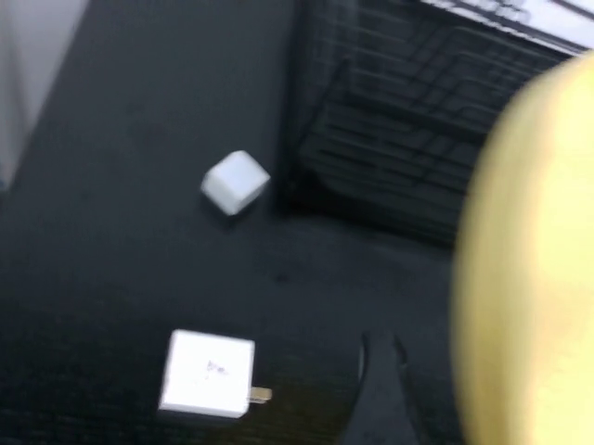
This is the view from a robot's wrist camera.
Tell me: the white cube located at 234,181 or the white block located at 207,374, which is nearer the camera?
white block
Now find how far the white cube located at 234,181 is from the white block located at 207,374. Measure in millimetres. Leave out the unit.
153
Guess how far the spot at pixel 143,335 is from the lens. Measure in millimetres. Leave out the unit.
391
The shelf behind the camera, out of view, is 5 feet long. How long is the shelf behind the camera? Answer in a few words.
5 feet long
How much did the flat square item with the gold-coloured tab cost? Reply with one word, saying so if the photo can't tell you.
Unknown
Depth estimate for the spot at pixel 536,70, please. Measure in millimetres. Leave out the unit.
691
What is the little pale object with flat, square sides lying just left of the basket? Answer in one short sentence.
It is a small white cube.
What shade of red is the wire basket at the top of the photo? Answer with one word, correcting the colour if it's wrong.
Black
